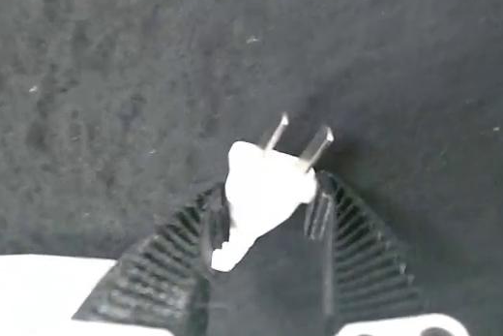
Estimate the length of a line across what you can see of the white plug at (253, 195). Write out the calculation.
True size ≈ 2.0 cm
Opposite edges: (228, 166), (278, 225)
Size in pixels = √((278 − 228)² + (225 − 166)²) = 77 px
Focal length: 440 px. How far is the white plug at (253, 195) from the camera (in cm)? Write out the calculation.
Depth = focal length × true size ÷ size in pixels = 440 × 2.0 ÷ 77 = 11.4 cm
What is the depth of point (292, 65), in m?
0.12
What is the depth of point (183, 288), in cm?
8.8
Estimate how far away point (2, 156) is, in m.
0.14
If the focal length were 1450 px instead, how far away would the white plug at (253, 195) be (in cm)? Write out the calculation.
Depth = focal length × true size ÷ size in pixels = 1450 × 2.0 ÷ 77 = 37.7 cm
